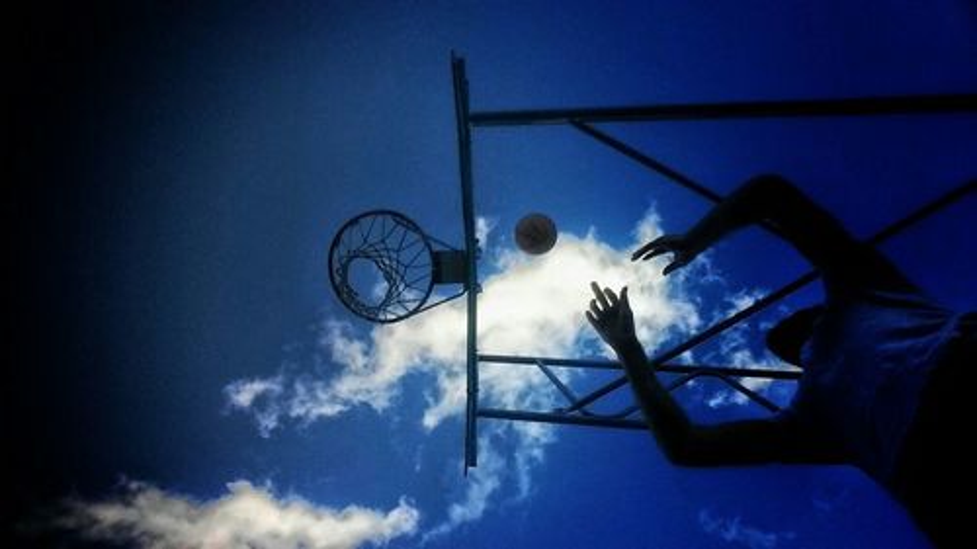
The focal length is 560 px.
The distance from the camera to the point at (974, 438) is 58.6 centimetres.
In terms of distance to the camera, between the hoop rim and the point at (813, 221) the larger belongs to the hoop rim.
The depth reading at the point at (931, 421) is 60.3 centimetres.
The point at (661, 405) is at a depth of 75.5 centimetres.
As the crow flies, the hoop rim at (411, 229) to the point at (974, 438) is 205.6 centimetres.
